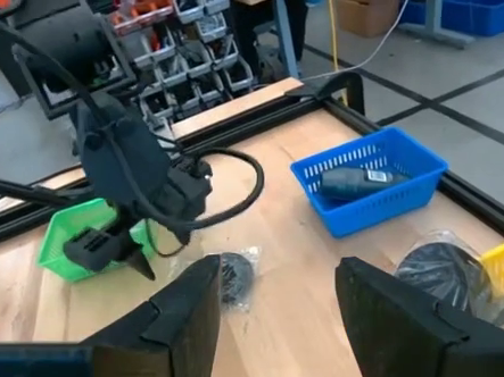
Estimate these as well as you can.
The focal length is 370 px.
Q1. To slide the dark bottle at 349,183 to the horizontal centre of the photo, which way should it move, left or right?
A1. left

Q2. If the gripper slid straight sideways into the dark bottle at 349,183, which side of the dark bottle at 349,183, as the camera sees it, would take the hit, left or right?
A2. left

